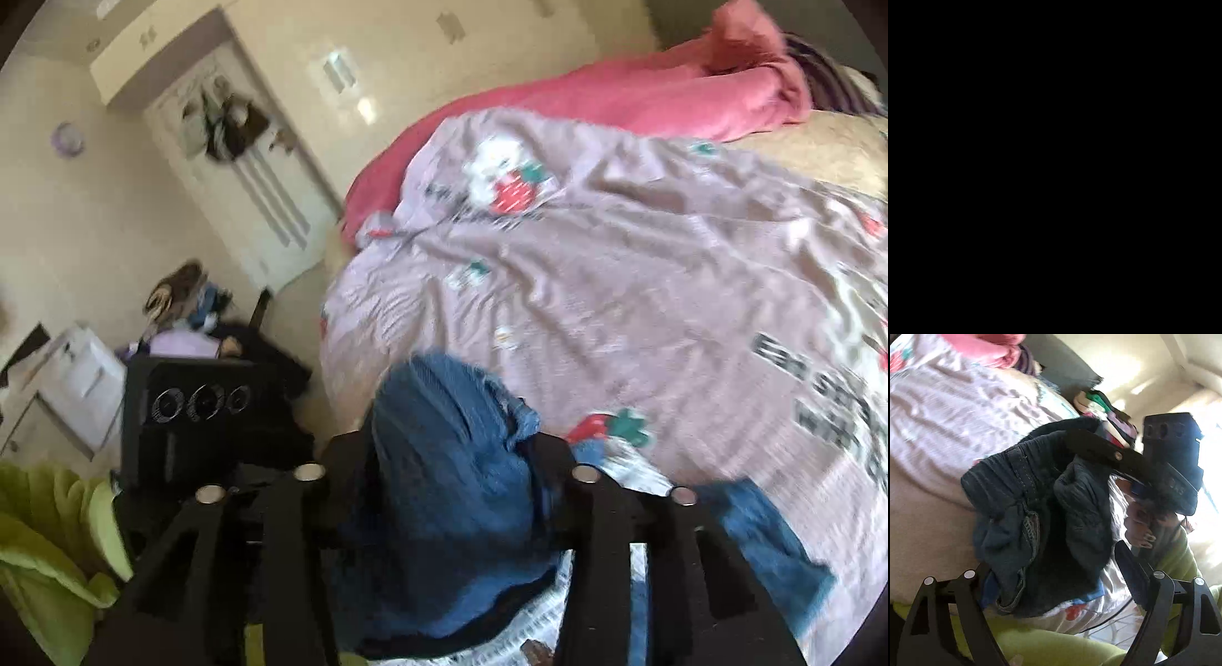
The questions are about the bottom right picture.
i need the depth for the point at x=1116, y=392
Measure in meters.
1.97 m from the camera.
Estimate the real-world distance between the point at x=1116, y=392 and the point at x=1097, y=518. Measure in meters.
That's roughly 2.73 m.
What is the depth value of the point at x=1070, y=417? Measure in meters.
Looks like 1.08 m.
What depth does the camera see the point at x=1182, y=426 at? Measure in meters.
Its depth is about 0.11 m.
Distance from the point at x=1070, y=417 to the point at x=1061, y=389? Measure in meters.
approx 1.00 m
How much distance separates the camera from the point at x=1182, y=405? Measure in meters.
About 1.54 m from the camera.
